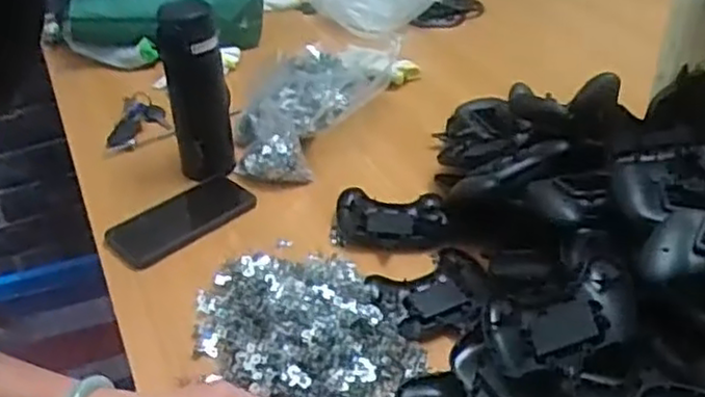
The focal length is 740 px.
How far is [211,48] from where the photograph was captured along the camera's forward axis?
87.1cm

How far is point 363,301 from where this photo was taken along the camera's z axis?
73.0 centimetres

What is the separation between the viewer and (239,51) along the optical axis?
4.091 feet

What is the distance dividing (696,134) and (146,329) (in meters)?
0.60

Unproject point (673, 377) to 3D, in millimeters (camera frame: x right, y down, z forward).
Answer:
(248, 139, 569)

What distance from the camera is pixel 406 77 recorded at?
1151mm

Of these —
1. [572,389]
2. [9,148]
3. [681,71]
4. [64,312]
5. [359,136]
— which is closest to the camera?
[572,389]

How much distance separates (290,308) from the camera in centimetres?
70.1

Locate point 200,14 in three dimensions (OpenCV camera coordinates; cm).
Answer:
(-17.5, -21.2, 84.5)

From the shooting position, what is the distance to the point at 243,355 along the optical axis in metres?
0.68

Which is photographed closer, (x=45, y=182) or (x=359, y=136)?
(x=359, y=136)

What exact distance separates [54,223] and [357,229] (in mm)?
1434

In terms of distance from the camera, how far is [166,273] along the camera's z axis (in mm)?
838

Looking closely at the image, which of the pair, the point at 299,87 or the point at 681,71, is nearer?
the point at 681,71

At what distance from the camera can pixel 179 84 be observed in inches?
34.82

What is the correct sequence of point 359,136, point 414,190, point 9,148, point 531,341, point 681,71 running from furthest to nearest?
point 9,148
point 359,136
point 414,190
point 681,71
point 531,341

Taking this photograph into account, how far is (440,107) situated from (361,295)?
386 mm

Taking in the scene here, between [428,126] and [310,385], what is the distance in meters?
0.45

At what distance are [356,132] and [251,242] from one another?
0.791 ft

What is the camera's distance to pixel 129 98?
1.15 meters

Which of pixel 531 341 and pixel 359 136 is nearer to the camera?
pixel 531 341

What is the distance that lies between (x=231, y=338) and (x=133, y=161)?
401 millimetres

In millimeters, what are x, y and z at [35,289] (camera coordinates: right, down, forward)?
(-639, 184, 1484)
